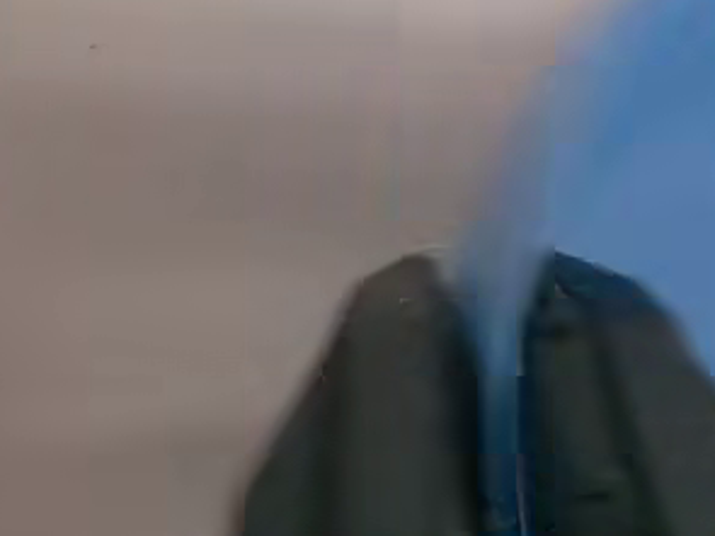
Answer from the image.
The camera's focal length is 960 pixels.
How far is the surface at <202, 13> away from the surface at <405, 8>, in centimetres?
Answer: That's roughly 3.4cm.
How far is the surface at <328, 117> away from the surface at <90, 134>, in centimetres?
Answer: That's roughly 3.4cm.
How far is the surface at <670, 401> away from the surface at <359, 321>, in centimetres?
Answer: That's roughly 2.4cm.
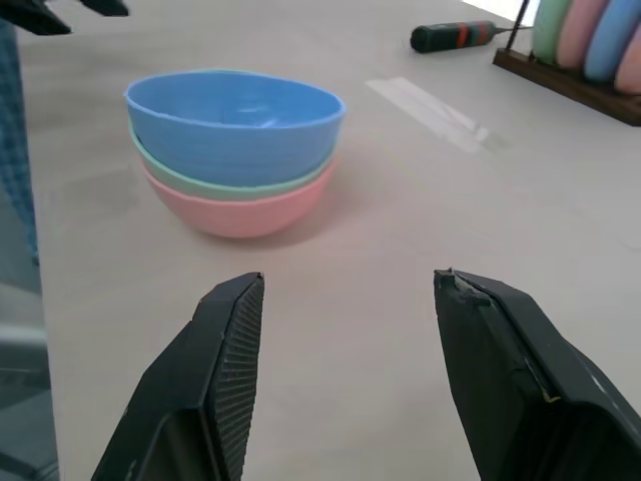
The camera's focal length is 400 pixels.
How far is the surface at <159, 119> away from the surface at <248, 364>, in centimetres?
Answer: That's roughly 17.1cm.
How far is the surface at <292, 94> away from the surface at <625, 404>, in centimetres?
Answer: That's roughly 28.3cm.
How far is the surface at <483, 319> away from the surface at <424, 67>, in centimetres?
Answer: That's roughly 52.3cm.
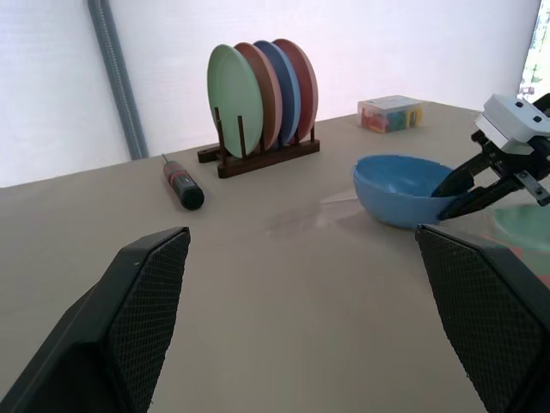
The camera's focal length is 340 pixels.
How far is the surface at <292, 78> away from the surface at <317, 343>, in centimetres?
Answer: That's roughly 43.2cm.
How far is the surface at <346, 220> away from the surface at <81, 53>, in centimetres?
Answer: That's roughly 76.1cm.
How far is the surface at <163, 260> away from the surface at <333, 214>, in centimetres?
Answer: That's roughly 38.2cm.
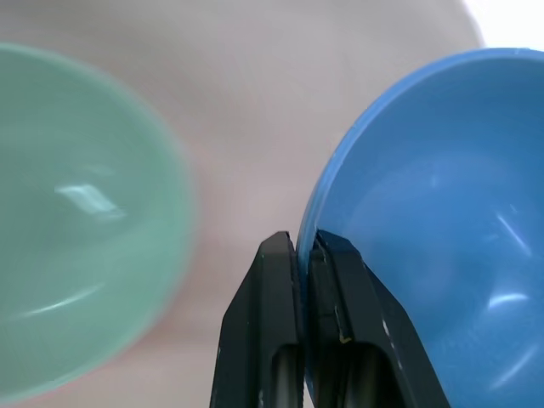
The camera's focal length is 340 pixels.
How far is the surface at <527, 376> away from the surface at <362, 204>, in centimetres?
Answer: That's roughly 9.5cm.
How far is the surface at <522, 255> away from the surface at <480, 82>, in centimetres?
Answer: That's roughly 7.9cm.
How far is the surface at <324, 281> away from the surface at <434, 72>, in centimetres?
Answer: That's roughly 5.6cm.
